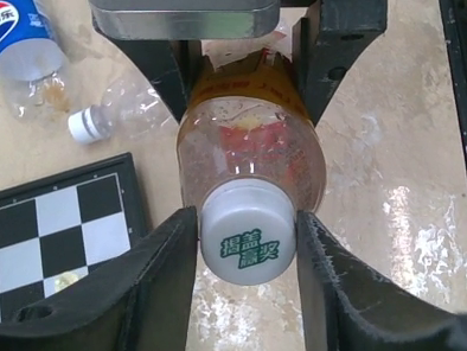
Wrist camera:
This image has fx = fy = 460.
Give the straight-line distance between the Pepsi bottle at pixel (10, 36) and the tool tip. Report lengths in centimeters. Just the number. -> 37.5
